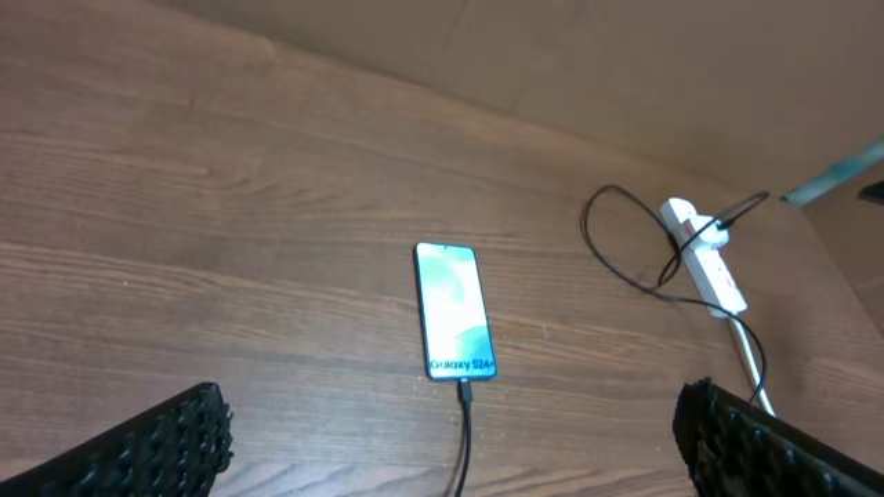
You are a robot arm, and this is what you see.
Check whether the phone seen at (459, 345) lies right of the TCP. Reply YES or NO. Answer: YES.
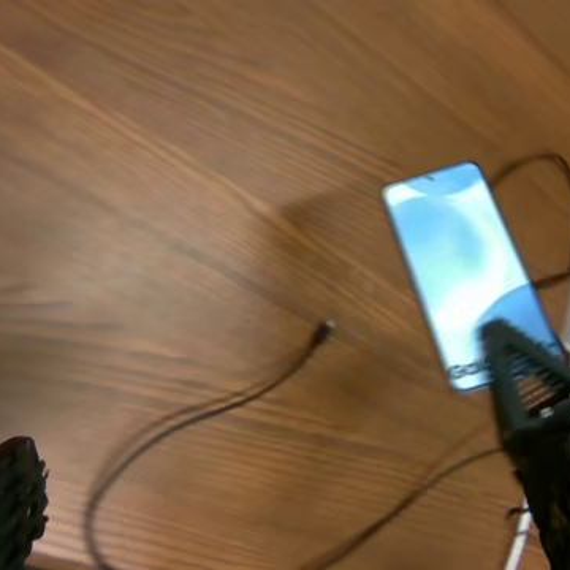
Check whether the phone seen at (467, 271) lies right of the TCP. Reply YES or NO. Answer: YES.
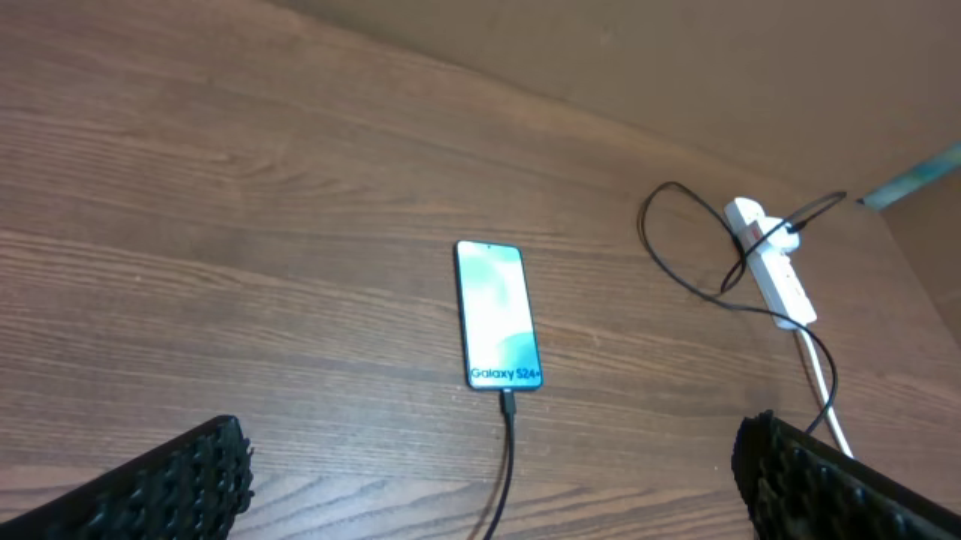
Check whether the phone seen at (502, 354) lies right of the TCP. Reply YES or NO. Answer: YES.
